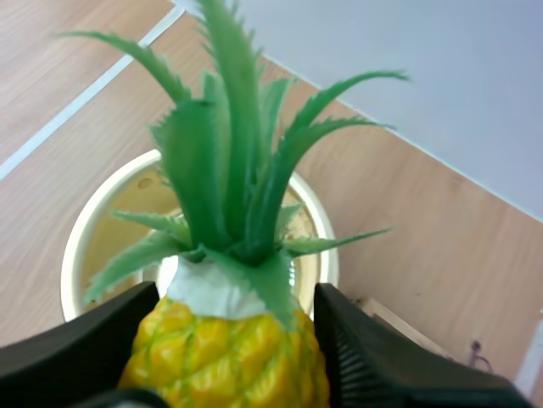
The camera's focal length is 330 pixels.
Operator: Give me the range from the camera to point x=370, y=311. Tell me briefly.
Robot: In camera coordinates, point x=370, y=311 has a depth of 236 mm.
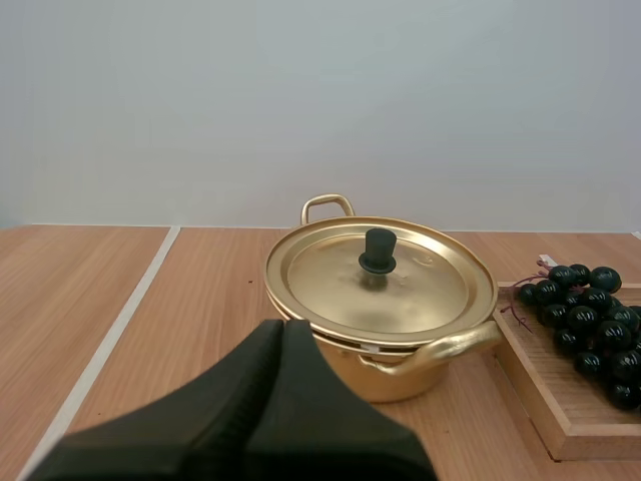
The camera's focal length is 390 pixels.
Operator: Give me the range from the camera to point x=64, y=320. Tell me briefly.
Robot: In camera coordinates, point x=64, y=320 has a depth of 336 mm.
